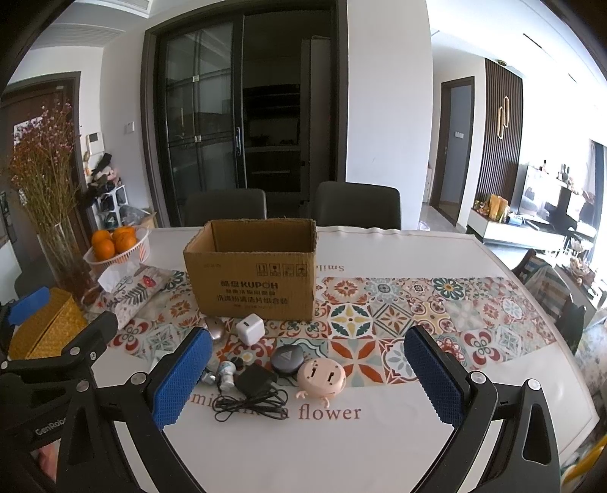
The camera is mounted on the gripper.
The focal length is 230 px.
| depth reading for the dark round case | 34 cm |
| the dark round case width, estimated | 5 cm |
